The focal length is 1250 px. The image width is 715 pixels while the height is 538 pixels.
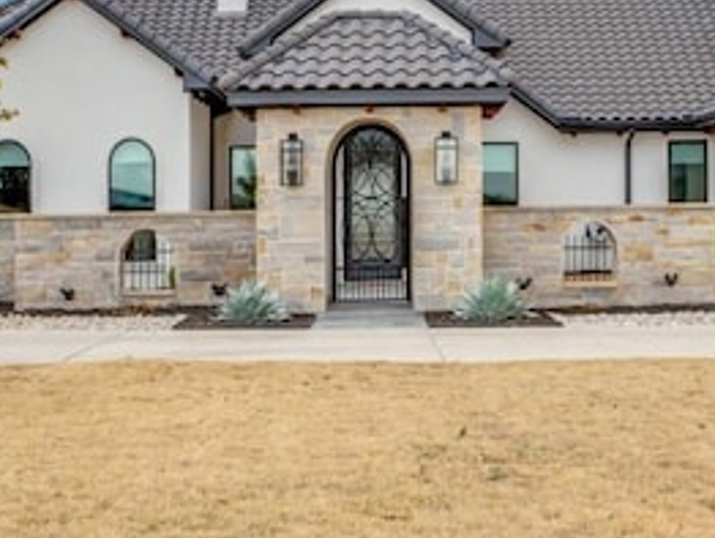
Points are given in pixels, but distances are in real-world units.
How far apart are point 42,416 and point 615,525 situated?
220 inches

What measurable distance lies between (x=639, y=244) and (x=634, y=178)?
5.64 meters

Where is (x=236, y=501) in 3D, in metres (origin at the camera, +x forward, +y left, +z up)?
(7.96, 0.73, -1.41)

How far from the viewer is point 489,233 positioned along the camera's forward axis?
1936 cm

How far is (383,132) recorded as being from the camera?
19712 mm

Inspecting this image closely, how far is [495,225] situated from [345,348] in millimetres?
5270

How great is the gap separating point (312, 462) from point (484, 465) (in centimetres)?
119

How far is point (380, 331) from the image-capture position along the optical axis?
1646cm

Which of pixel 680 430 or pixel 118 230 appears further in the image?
pixel 118 230

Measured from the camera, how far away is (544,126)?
2461 centimetres

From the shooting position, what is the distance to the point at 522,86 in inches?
964

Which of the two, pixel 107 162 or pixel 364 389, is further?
pixel 107 162

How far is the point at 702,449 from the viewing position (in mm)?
9102

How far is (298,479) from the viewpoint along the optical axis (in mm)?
8462

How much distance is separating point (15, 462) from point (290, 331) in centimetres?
768

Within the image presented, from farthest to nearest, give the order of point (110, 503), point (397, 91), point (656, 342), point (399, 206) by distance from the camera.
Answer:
point (399, 206), point (397, 91), point (656, 342), point (110, 503)

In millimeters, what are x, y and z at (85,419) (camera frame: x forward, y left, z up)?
(10789, 2244, -1224)

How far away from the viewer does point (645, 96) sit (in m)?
24.6

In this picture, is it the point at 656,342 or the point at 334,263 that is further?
the point at 334,263

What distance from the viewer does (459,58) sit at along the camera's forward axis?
60.5 feet

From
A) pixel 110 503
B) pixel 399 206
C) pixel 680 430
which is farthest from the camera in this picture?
pixel 399 206

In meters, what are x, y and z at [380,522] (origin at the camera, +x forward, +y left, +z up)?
(7.38, -0.14, -1.44)

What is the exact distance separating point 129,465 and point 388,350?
5.94 metres
